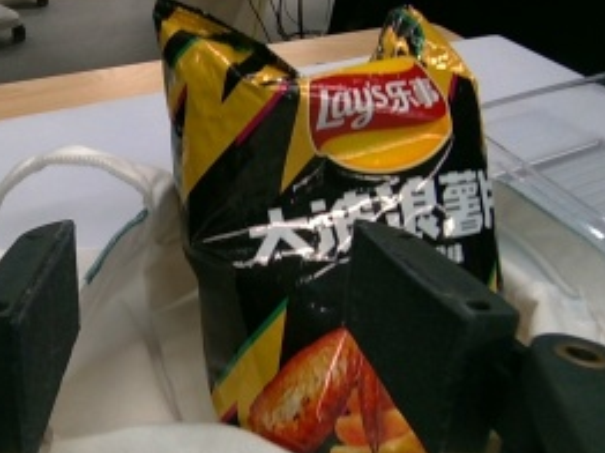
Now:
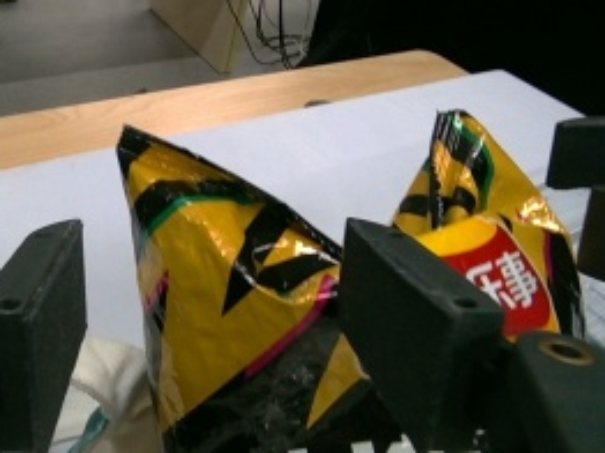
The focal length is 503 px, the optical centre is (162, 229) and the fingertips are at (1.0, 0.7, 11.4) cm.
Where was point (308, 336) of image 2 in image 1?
[276, 109]
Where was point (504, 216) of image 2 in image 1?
[422, 61]
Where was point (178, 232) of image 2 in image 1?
[193, 57]
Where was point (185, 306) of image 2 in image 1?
[198, 102]
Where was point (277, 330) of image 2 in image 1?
[256, 106]
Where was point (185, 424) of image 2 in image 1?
[199, 187]
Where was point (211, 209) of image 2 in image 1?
[216, 45]
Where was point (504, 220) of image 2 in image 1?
[421, 62]
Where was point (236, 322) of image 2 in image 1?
[230, 106]
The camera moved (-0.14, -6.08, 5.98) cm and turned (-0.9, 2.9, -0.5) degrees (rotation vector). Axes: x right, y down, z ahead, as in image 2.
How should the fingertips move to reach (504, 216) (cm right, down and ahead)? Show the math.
Same point in image 1: (422, 61)
Lens distortion: small
Corrected for the turn = (422, 61) rotated by (0.9, -2.9, 0.5) degrees = (393, 59)
Parallax in y = 59 - 216 = -157 px
Pixels from centre = 59 - 229 = -170 px
Depth = (focal length * move down - pixels from centre * move ahead) / parallax = (503 * (-6.08) - (-170) * 5.98) / (-157) = (-3058.24 - (-1016.6)) / (-157) = -2041.64 / (-157) = 13.0 cm
Right of the camera = (x - centre x) * depth / focal length = (504 - 162) * 13.0 / 503 = 8.8 cm
Down from the camera = (y - centre y) * depth / focal length = (216 - 229) * 13.0 / 503 = -0.3 cm
From the fingertips = (right, down, depth) - fingertips = (8.8, -0.3, 13.0) - (1.0, 0.7, 11.4) = (7.8, -1.0, 1.6) cm
Between the fingers? no
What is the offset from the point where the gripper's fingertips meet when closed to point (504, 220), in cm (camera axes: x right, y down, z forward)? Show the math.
Same point in image 1: (421, 62)
Lens distortion: small
Corrected for the turn = (421, 62) rotated by (0.9, -2.9, 0.5) degrees = (392, 59)
Parallax in y = 59 - 220 = -161 px
Pixels from centre = 59 - 229 = -170 px
Depth = (focal length * move down - pixels from centre * move ahead) / parallax = (503 * (-6.08) - (-170) * 5.98) / (-161) = (-3058.24 - (-1016.6)) / (-161) = -2041.64 / (-161) = 12.7 cm
Right of the camera = (x - centre x) * depth / focal length = (504 - 162) * 12.7 / 503 = 8.6 cm
Down from the camera = (y - centre y) * depth / focal length = (220 - 229) * 12.7 / 503 = -0.2 cm
From the fingertips = (right, down, depth) - fingertips = (8.6, -0.2, 12.7) - (1.0, 0.7, 11.4) = (7.6, -0.9, 1.3) cm
Between the fingers? no
